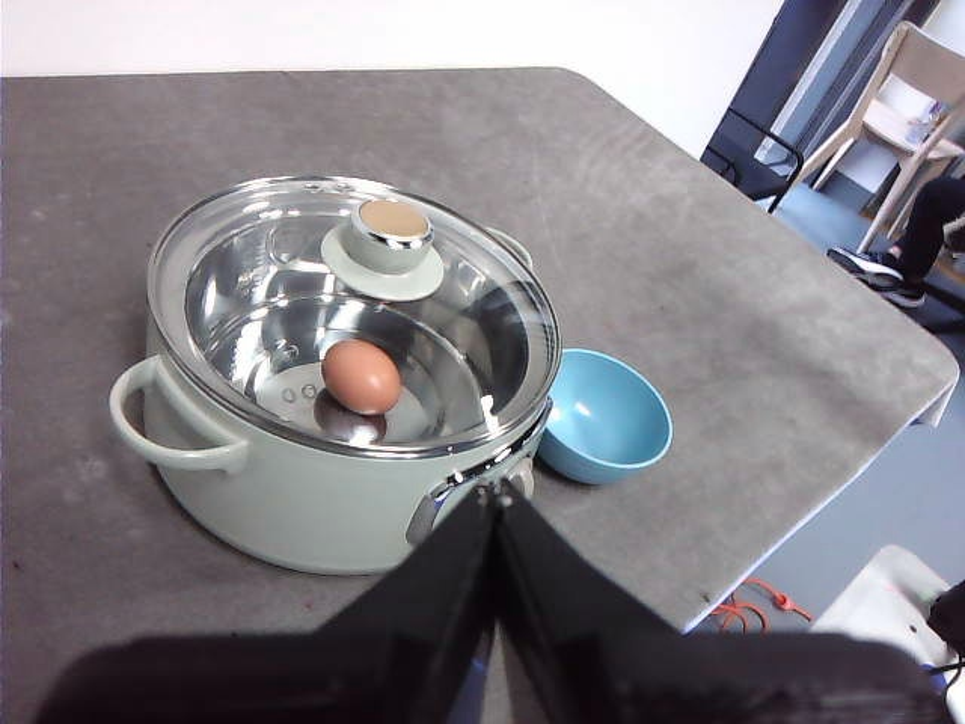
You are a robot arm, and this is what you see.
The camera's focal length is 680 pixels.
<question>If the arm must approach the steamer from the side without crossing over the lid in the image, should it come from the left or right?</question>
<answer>left</answer>
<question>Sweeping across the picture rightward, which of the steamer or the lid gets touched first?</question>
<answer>the steamer</answer>
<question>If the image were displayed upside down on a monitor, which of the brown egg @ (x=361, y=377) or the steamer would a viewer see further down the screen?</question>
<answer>the brown egg</answer>
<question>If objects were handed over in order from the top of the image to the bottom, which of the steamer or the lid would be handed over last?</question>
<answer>the steamer</answer>
